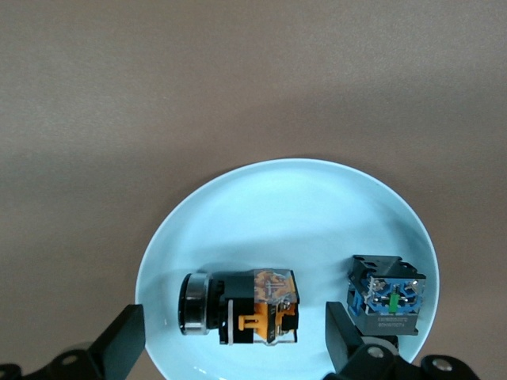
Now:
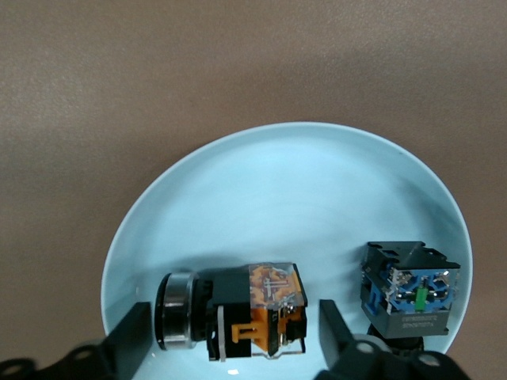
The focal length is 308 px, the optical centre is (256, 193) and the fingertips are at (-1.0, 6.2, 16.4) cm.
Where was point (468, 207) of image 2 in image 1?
[439, 229]
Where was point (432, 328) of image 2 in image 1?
[403, 328]
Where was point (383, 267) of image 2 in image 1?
[364, 275]
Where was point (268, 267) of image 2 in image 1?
[270, 272]
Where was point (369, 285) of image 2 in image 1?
[353, 291]
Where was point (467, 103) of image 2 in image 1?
[437, 144]
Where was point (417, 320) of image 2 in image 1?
[390, 320]
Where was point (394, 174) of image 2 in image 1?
[375, 200]
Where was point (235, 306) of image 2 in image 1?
[242, 301]
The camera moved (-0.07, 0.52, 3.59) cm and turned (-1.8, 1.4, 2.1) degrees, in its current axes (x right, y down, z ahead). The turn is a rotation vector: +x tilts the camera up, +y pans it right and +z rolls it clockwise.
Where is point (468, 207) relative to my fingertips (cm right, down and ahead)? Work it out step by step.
Same point in image 1: (439, 229)
Lens distortion: small
Corrected for the turn = (439, 229) rotated by (1.8, -1.4, -2.1) degrees = (429, 212)
Disparity in x = 429 - 468 = -39 px
Pixels from centre = 429 - 256 = 173 px
Depth = (focal length · move right - pixels from centre · move ahead) / disparity = (308 · (-0.07) - 173 · 3.59) / (-39) = (-21.56 - 621.07) / (-39) = -642.63 / (-39) = 16.5 cm
Right of the camera ≈ 11.5 cm
Down from the camera ≈ 0.8 cm
From the fingertips = (right, down, depth) - fingertips = (11.5, 0.8, 16.5) - (-1.0, 6.2, 16.4) = (12.5, -5.4, 0.1) cm
Would closing now pinch that exact spot? no
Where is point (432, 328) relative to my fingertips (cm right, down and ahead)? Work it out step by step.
Same point in image 1: (403, 328)
Lens distortion: small
Corrected for the turn = (403, 328) rotated by (1.8, -1.4, -2.1) degrees = (397, 310)
Disparity in x = 397 - 432 = -35 px
Pixels from centre = 397 - 256 = 141 px
Depth = (focal length · move right - pixels from centre · move ahead) / disparity = (308 · (-0.07) - 141 · 3.59) / (-35) = (-21.56 - 506.19) / (-35) = -527.75 / (-35) = 15.1 cm
Right of the camera = (x - centre x) · depth / focal length = (432 - 256) · 15.1 / 308 = 8.6 cm
Down from the camera = (y - centre y) · depth / focal length = (328 - 193) · 15.1 / 308 = 6.6 cm
From the fingertips = (right, down, depth) - fingertips = (8.6, 6.6, 15.1) - (-1.0, 6.2, 16.4) = (9.6, 0.4, -1.3) cm
Would closing now pinch that exact spot? no
